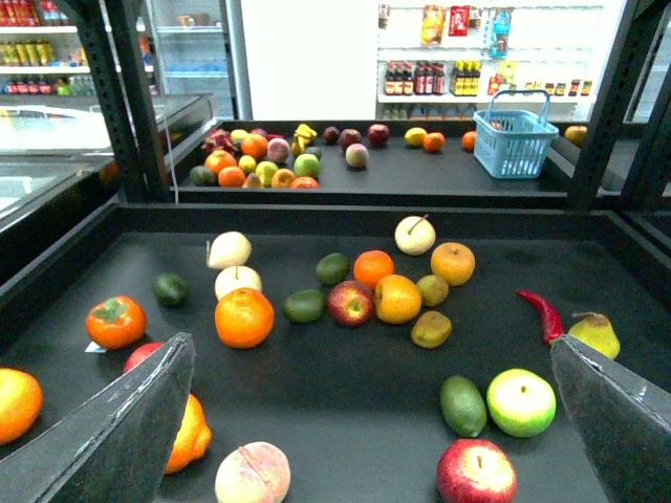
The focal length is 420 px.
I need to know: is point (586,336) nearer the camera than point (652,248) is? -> Yes.
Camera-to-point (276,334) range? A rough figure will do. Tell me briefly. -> Seen from the camera, point (276,334) lies at a depth of 73 cm.
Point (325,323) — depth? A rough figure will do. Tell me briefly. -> Relative to the camera, point (325,323) sits at a depth of 75 cm.
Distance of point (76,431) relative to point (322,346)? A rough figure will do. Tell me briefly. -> A string stretched from point (322,346) to point (76,431) would measure 65 cm.
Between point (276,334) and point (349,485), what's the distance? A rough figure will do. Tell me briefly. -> A string stretched from point (276,334) to point (349,485) would measure 29 cm.
